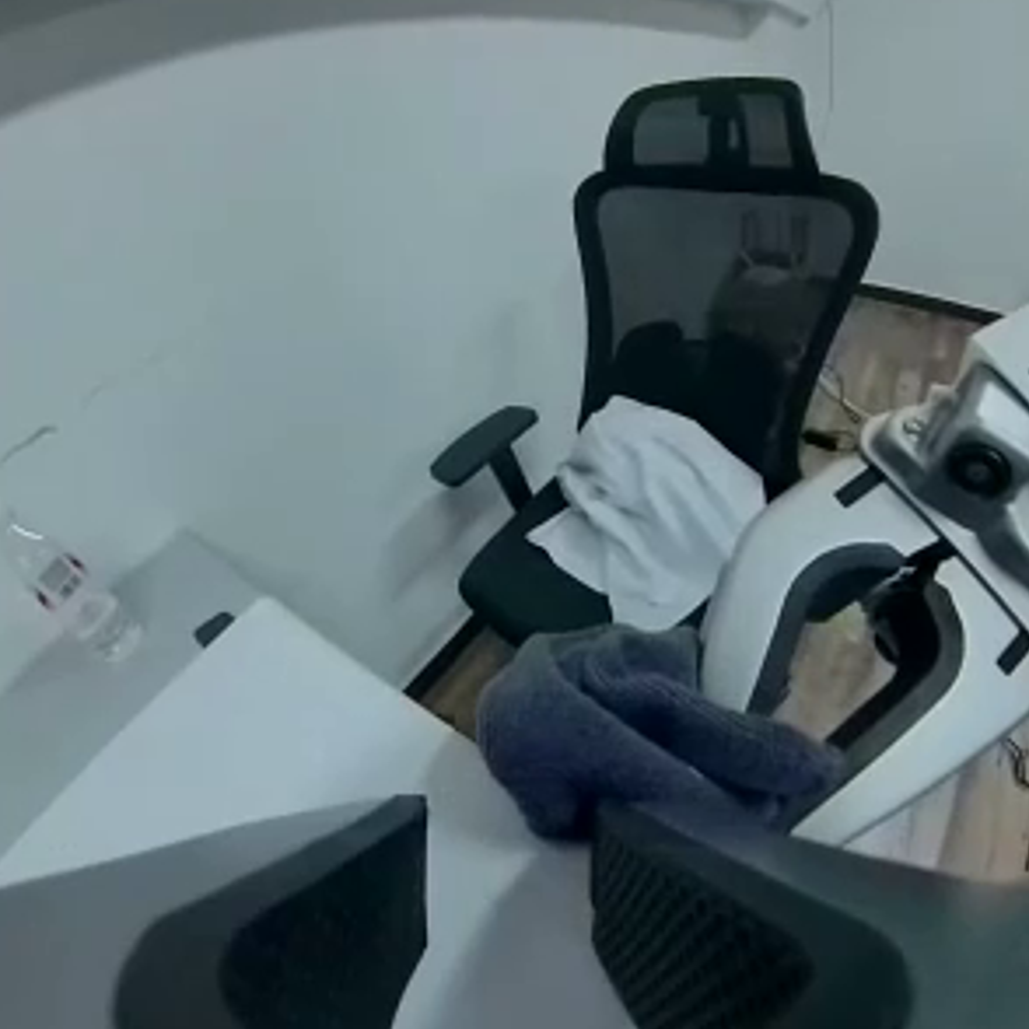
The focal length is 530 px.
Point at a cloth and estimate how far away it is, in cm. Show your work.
Pixel: (635, 715)
Edges: (477, 739), (778, 723)
Span in the image = sqrt((778 - 477)^2 + (739 - 723)^2) = 301 px
Real span ≈ 7.2 cm
Depth = focal length * real span / span in the image = 530 * 7.2 / 301 = 12.7 cm
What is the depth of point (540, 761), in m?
0.12
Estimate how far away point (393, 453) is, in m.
0.96
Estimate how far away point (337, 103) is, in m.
0.63
